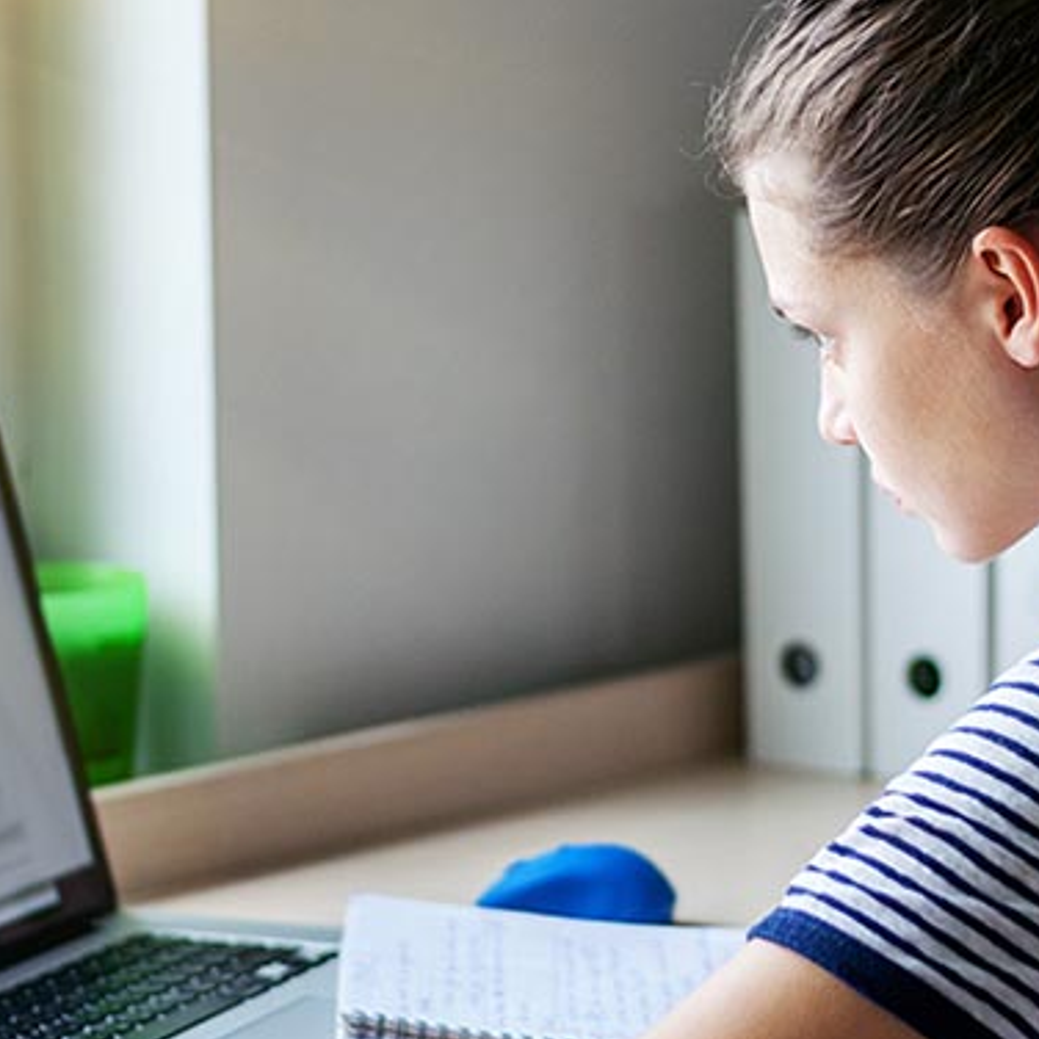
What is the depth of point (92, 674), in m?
1.998
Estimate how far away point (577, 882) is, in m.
1.726
